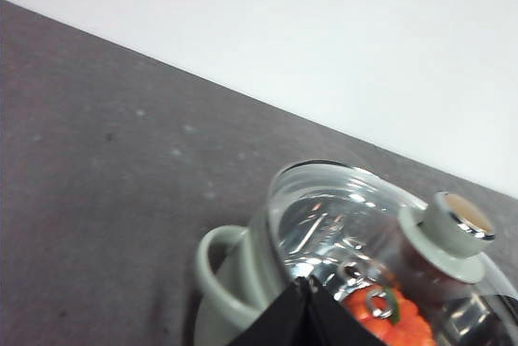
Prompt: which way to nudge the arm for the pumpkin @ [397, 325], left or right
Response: Hmm, right.

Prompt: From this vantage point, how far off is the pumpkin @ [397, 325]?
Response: The pumpkin @ [397, 325] sits about 0.309 m away.

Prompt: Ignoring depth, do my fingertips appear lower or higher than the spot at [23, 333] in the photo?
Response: The fingertips are higher in the photo.

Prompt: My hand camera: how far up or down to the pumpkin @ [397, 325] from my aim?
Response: Estimate: 0.119 m down.

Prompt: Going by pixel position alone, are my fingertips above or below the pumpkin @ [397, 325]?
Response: The fingertips appear above the pumpkin @ [397, 325] in the camera image.

